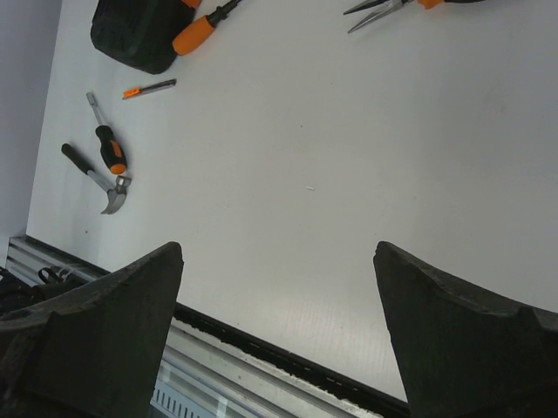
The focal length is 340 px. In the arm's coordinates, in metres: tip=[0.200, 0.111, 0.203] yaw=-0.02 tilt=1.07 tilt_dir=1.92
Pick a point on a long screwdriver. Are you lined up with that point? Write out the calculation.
Long screwdriver: pixel (196, 32)
Spot straight below the gripper: (394, 237)
Error right in the image ≈ -0.247 m
Error up in the image ≈ 0.271 m
Image right, in the arm's axes = (cos(yaw), sin(yaw)) = (cos(-0.02), sin(-0.02)) = (1.000, -0.020)
Image up, in the arm's axes = (-sin(yaw), cos(yaw)) = (0.020, 1.000)
Move = error right * image right + error up * image up = -0.247 * (1.000, -0.020) + 0.271 * (0.020, 1.000) = (-0.242, 0.276) m
Goal = tip + move = (0.200, 0.111) + (-0.242, 0.276) = (-0.042, 0.387) m
Distance to move = sqrt((-0.242)^2 + 0.276^2) = 0.367 m
Lined up (within 0.02 m)? 0.367 >= 0.02, so no
